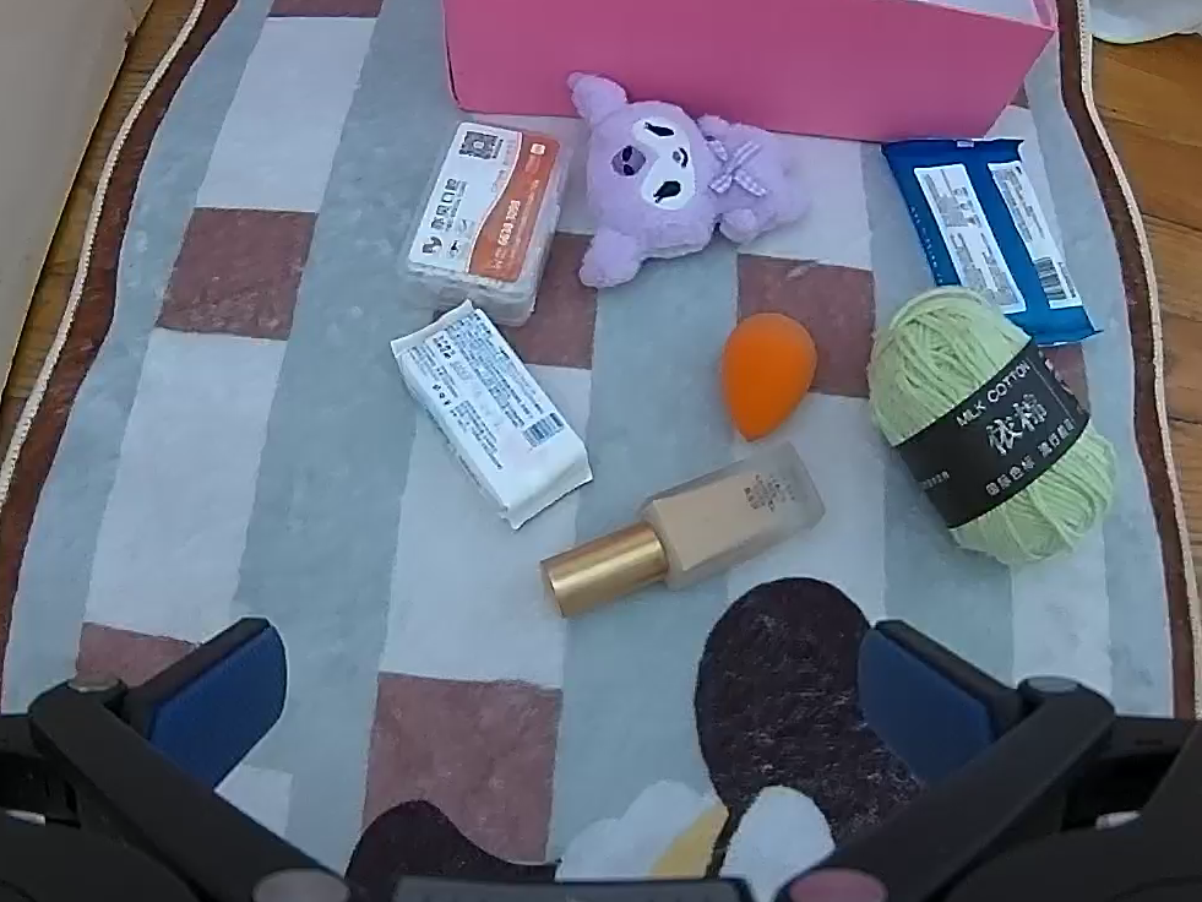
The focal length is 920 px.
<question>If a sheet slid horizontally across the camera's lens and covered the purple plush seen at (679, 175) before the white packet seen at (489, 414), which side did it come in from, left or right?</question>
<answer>right</answer>
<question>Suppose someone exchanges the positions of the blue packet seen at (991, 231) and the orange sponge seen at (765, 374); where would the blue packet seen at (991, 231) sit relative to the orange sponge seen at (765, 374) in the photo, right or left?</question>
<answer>left</answer>
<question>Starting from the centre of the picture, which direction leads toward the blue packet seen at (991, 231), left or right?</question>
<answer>right</answer>
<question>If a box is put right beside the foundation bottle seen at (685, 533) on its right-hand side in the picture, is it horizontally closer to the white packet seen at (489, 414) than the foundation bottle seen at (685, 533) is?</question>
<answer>no</answer>
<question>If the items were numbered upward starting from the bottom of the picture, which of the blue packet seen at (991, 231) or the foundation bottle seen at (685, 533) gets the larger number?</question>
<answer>the blue packet</answer>
